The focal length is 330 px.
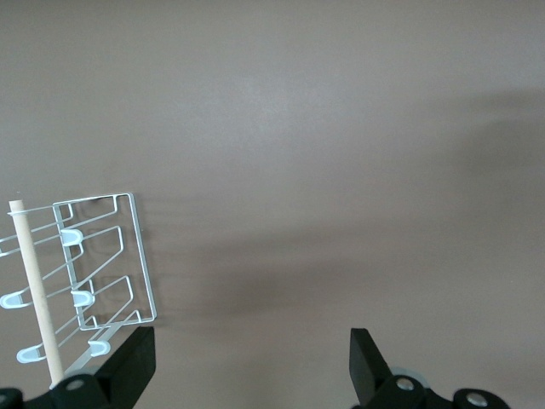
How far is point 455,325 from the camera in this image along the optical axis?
0.59 metres

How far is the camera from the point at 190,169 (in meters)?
0.55

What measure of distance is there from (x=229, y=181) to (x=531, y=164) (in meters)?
0.52

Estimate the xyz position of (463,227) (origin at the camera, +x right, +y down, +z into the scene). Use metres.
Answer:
(0.329, 0.033, 0.571)

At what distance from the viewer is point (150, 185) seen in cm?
55.6

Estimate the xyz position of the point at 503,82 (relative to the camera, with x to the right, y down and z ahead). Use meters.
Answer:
(0.377, -0.208, 0.539)

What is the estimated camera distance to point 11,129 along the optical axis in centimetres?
54.2

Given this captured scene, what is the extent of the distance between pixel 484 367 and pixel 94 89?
2.769ft

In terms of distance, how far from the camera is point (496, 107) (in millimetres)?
545

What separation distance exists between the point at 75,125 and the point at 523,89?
2.439ft

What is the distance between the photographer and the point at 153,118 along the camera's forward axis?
0.54 metres

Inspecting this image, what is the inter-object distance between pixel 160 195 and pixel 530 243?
650mm

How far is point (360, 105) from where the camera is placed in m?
0.54

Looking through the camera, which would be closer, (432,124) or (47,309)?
(47,309)

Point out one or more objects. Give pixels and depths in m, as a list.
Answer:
- rack (94,273): 0.561 m

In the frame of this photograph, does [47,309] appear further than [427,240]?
No

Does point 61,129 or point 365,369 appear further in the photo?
point 61,129

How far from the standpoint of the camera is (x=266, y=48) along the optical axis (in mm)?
529
